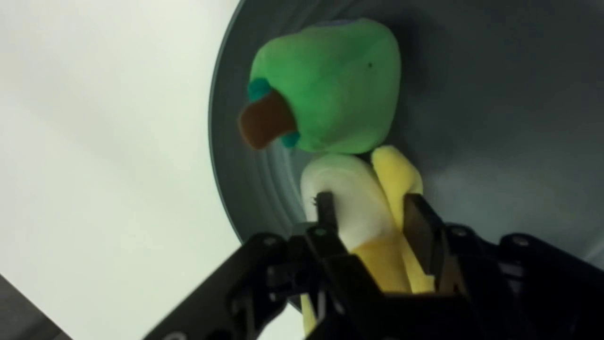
- nearer item, the green pear plush at (x=339, y=89) vs the spot at (x=83, y=53): the green pear plush at (x=339, y=89)
- the half-peeled banana plush at (x=351, y=189) range from camera: 0.162 meters
- the spot at (x=103, y=27) z distance from camera: 0.244 meters
- nearest to cam (the spot at (x=93, y=53)|the spot at (x=581, y=152)): the spot at (x=581, y=152)
- measured depth of the spot at (x=208, y=314): 0.087 meters
- depth reading for the spot at (x=354, y=152): 0.163 meters
- depth to the spot at (x=560, y=119): 0.166 meters
